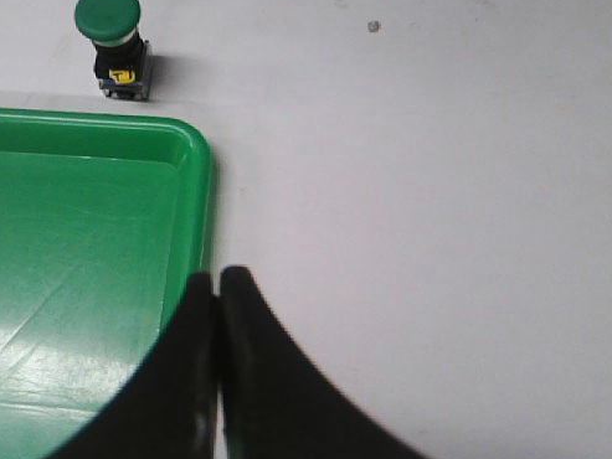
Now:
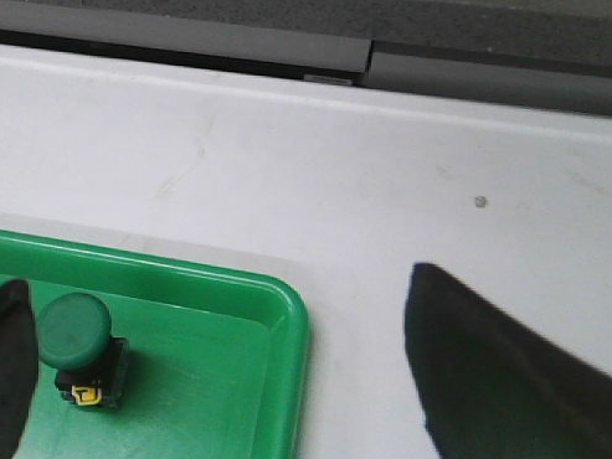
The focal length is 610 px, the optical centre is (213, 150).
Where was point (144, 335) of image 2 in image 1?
[57, 187]
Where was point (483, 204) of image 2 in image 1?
[376, 28]
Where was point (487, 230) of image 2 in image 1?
[378, 53]
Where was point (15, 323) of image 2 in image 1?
on the gripper
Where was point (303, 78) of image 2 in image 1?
out of view
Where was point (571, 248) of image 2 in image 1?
[455, 61]
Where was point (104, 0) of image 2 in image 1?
out of view
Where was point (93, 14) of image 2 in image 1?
out of view
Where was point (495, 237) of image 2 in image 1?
[386, 59]
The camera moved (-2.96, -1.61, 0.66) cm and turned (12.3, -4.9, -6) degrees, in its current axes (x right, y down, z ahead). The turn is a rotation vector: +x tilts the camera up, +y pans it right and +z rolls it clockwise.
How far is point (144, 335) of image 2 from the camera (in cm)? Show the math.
Match in image 1: (57, 187)
Lens distortion: small
Without the rotation = (57, 187) rotated by (-12.3, 4.9, 6) degrees = (97, 306)
Disparity in x = 97 - 144 = -47 px
Pixels from centre = 97 - 213 = -116 px
Depth = (focal length · move right - pixels from centre · move ahead) / disparity = (610 · (-2.96) - (-116) · 0.66) / (-47) = (-1805.6 - (-76.56)) / (-47) = -1729.04 / (-47) = 36.8 cm
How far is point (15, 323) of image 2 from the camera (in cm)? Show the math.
Match in image 1: it moves with the camera, so can't triangulate
Estimated depth ≈ 10.2 cm
